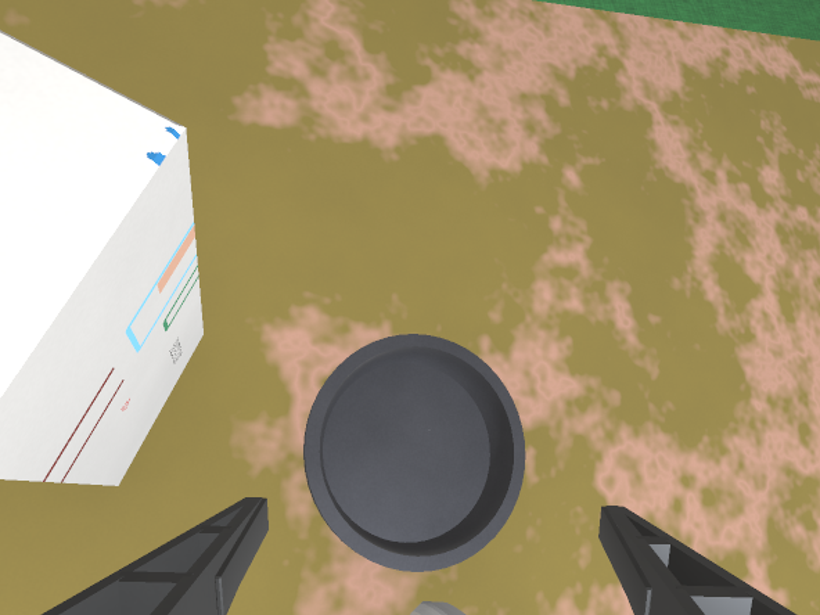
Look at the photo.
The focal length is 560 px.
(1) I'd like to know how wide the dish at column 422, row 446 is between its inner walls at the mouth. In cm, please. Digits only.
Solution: 7
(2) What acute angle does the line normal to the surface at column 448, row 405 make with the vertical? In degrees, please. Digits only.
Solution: 0
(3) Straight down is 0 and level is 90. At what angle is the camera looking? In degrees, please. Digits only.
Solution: 26
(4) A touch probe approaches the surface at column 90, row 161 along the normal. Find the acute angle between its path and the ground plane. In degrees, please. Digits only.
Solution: 90
